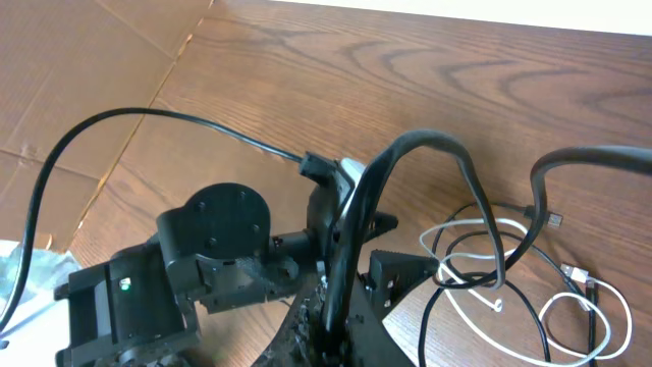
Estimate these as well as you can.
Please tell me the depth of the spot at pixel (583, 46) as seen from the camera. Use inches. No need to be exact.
18 inches
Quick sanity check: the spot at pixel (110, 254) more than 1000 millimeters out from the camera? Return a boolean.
False
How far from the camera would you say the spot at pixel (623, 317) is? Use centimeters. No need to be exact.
35 centimeters
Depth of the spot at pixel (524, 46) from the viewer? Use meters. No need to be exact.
0.49 meters
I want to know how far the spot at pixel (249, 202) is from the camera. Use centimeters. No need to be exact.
22 centimeters
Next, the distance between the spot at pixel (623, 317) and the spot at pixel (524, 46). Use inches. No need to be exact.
15 inches
